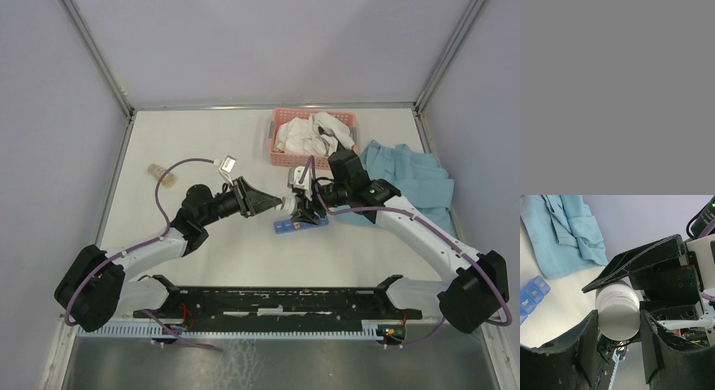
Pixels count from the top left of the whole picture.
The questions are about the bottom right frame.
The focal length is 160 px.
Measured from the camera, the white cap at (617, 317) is 13.8 centimeters away.
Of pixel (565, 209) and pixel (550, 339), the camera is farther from pixel (565, 209).
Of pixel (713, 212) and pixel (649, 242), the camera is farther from pixel (649, 242).
